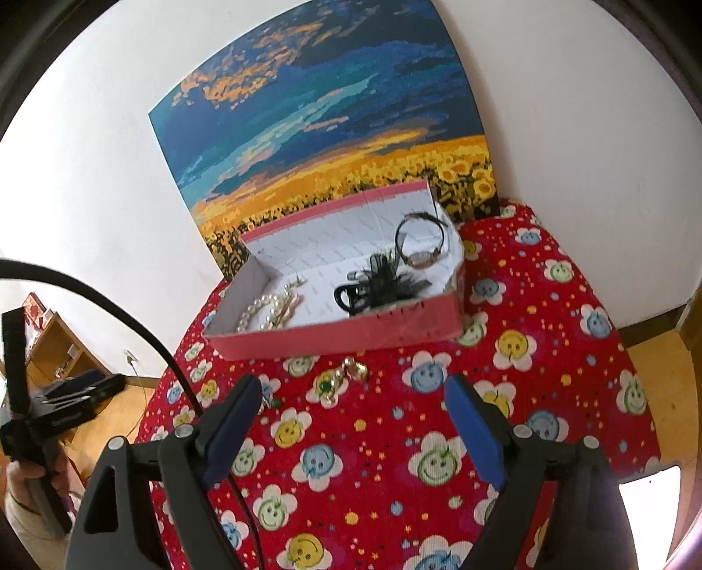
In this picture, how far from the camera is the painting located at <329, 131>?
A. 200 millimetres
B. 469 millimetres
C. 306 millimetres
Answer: C.
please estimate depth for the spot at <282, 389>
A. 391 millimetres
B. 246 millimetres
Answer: B.
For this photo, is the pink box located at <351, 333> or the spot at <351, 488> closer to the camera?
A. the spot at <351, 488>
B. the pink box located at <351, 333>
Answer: A.
